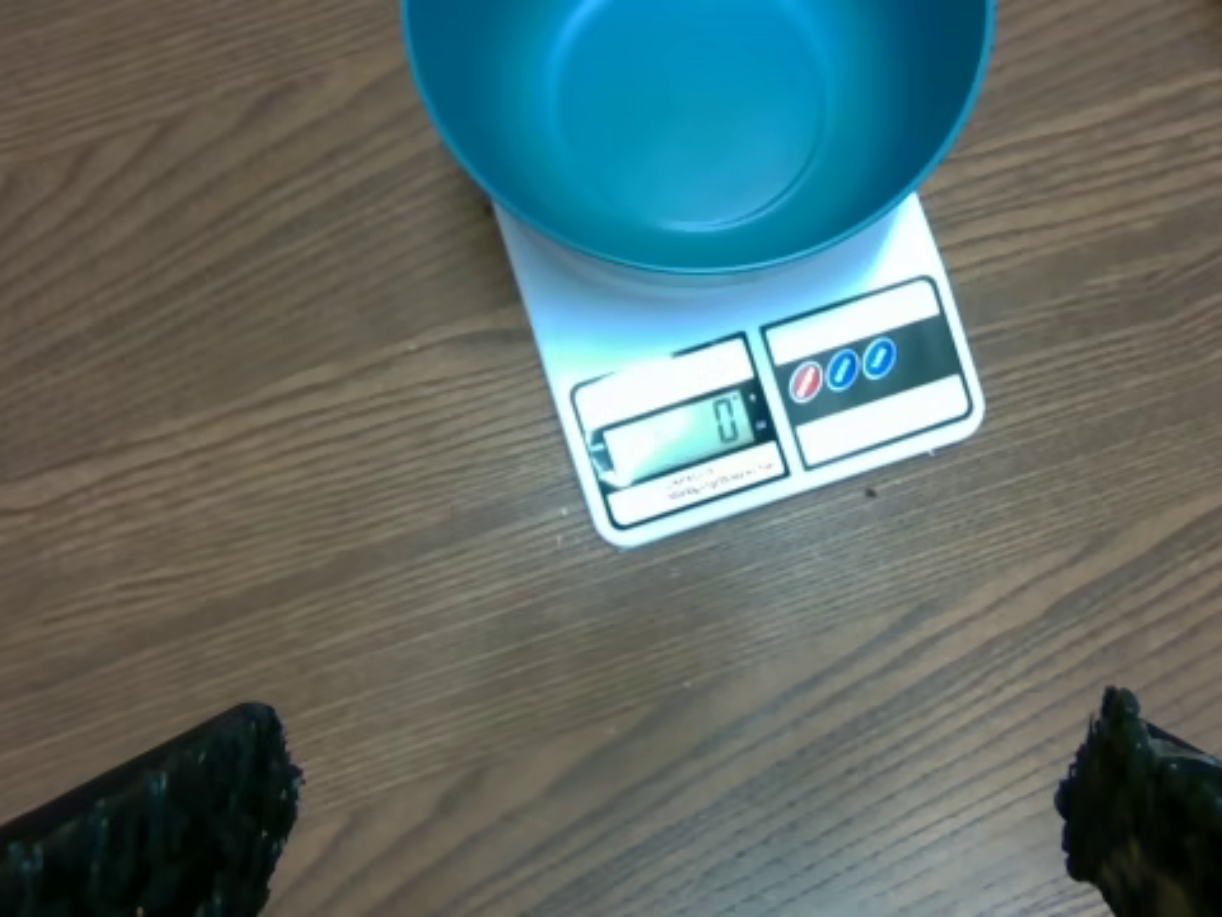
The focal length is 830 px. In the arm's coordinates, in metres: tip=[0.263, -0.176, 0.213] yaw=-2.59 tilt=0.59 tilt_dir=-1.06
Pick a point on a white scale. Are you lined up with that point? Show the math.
White scale: at (754, 383)
Spot straight below the gripper: (676, 627)
Error right in the image ≈ 0.028 m
Error up in the image ≈ 0.090 m
Image right, in the arm's axes = (cos(yaw), sin(yaw)) = (cos(-2.59), sin(-2.59)) = (-0.852, -0.524)
Image up, in the arm's axes = (-sin(yaw), cos(yaw)) = (0.524, -0.852)
Move = error right * image right + error up * image up = 0.028 * (-0.852, -0.524) + 0.090 * (0.524, -0.852) = (0.023, -0.091) m
Goal = tip + move = (0.263, -0.176) + (0.023, -0.091) = (0.286, -0.267) m
Distance to move = sqrt(0.023^2 + (-0.091)^2) = 0.094 m
Lined up (within 0.02 m)? 0.094 >= 0.02, so no
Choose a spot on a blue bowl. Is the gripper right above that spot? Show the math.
Blue bowl: at (698, 131)
Spot straight below the gripper: (676, 627)
Error right in the image ≈ 0.005 m
Error up in the image ≈ 0.176 m
Image right, in the arm's axes = (cos(yaw), sin(yaw)) = (cos(-2.59), sin(-2.59)) = (-0.852, -0.524)
Image up, in the arm's axes = (-sin(yaw), cos(yaw)) = (0.524, -0.852)
Move = error right * image right + error up * image up = 0.005 * (-0.852, -0.524) + 0.176 * (0.524, -0.852) = (0.088, -0.153) m
Goal = tip + move = (0.263, -0.176) + (0.088, -0.153) = (0.351, -0.329) m
Distance to move = sqrt(0.088^2 + (-0.153)^2) = 0.177 m
Lined up (within 0.02 m)? 0.177 >= 0.02, so no
